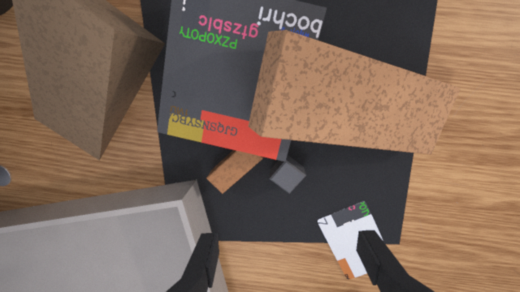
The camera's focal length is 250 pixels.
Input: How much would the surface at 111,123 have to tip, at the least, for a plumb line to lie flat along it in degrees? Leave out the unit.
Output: 0
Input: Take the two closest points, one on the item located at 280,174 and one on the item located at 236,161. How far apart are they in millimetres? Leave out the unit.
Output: 17
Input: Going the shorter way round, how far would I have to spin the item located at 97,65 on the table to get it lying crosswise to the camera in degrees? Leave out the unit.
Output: 54
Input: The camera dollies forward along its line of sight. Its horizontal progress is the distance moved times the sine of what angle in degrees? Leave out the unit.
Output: 16
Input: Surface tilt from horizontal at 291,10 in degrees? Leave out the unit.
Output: 0
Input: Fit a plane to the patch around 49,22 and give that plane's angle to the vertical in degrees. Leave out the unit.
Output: 62
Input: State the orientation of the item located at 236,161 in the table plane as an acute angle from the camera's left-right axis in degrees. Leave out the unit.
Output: 43
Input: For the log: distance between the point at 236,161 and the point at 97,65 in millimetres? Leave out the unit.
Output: 130
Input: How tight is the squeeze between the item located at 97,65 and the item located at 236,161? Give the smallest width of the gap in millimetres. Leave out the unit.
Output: 101
